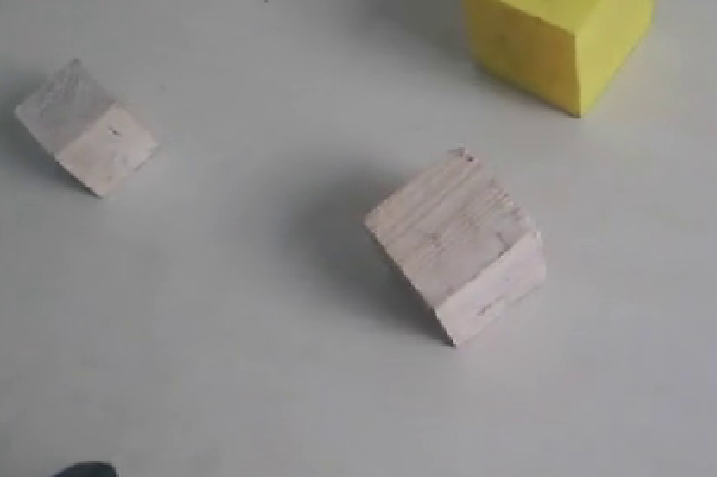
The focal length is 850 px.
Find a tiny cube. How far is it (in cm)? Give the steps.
Location: (451, 228)
Edge pixels: (416, 179), (509, 304)
Span in the image = √((509 − 416)² + (304 − 179)²) = 156 px
Real span ≈ 6.3 cm
Depth = focal length × real span ÷ span in the image = 850 × 6.3 ÷ 156 = 34.3 cm
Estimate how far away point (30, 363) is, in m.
0.39
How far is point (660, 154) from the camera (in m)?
0.37
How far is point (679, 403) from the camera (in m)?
0.33
